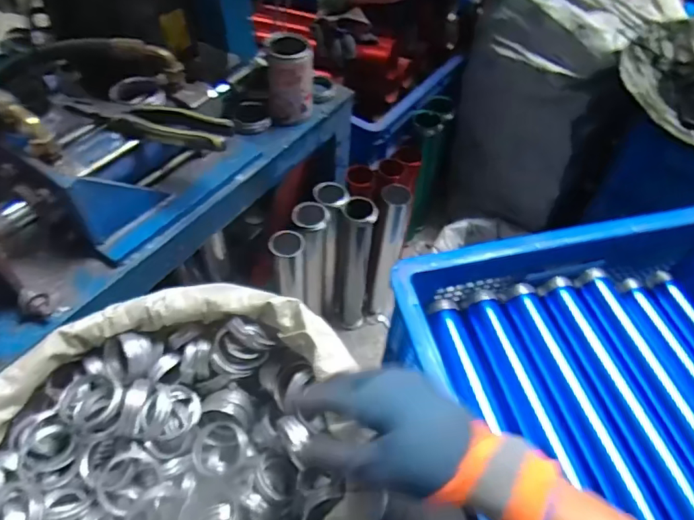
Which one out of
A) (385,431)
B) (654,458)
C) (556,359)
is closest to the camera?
(385,431)

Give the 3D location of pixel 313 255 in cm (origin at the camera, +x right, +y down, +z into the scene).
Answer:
(-5.9, -0.7, 88.8)

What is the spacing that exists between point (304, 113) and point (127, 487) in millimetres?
524

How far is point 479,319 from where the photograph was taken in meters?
0.67

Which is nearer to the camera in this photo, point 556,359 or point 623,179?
point 556,359

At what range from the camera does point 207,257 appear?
0.89 m

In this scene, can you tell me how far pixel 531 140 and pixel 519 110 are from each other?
0.226 ft

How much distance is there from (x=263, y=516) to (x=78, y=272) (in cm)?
32.3

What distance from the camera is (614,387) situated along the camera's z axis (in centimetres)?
61.5

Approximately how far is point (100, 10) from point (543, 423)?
767mm

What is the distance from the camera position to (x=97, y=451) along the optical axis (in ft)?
1.75

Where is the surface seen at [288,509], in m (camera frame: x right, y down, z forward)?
(-0.059, 0.251, 0.510)

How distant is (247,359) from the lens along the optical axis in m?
0.55

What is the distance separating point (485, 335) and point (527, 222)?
0.57 m

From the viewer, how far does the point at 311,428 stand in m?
0.49

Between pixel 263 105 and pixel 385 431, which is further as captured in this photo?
pixel 263 105

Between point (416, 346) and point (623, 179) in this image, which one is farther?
point (623, 179)

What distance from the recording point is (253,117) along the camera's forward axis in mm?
728

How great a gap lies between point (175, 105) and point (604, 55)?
734 millimetres

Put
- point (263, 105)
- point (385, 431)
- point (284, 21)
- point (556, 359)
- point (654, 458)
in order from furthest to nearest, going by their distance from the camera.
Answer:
point (284, 21), point (263, 105), point (556, 359), point (654, 458), point (385, 431)

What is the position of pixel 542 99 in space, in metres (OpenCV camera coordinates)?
(0.390, -0.321, 0.999)

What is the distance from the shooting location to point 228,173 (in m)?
0.67

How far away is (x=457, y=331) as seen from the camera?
0.66 m
